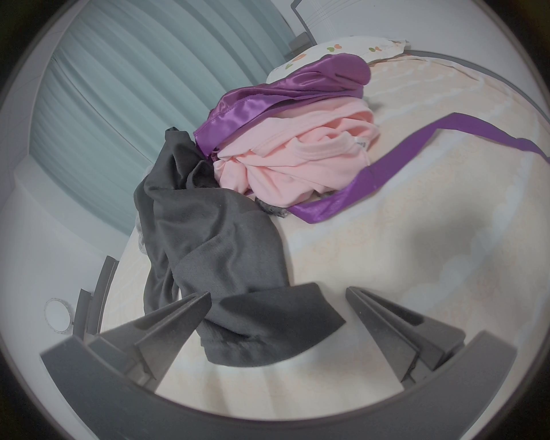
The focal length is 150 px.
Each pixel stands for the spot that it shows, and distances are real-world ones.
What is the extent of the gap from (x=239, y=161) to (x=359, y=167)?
127 millimetres

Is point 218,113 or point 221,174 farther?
point 221,174

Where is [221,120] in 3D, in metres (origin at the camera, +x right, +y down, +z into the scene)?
(-0.057, -0.106, 0.134)

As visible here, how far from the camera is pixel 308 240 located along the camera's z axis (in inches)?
4.35

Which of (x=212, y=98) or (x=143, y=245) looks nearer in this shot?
(x=143, y=245)

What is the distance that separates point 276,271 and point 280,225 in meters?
0.04

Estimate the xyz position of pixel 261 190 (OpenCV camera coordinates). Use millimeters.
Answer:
(-12, -29, 141)

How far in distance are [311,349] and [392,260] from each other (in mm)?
71

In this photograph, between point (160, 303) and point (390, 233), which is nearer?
point (390, 233)

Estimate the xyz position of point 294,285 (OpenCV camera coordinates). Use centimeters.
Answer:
(1.4, 4.5, 9.7)

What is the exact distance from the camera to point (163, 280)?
0.641 ft

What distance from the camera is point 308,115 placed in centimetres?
11.3

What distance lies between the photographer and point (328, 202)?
0.11 meters

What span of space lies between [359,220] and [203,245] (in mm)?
131

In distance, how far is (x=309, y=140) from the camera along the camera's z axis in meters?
0.11

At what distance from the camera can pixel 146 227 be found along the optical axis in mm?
239

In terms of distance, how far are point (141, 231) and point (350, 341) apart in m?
0.36

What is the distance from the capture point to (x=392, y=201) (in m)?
0.09

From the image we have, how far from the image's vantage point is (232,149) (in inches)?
5.65

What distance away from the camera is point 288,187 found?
122 millimetres

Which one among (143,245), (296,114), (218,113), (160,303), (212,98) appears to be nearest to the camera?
(296,114)

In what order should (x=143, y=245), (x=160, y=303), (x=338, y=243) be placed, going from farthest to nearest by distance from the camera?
1. (x=143, y=245)
2. (x=160, y=303)
3. (x=338, y=243)

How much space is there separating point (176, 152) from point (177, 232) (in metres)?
0.10
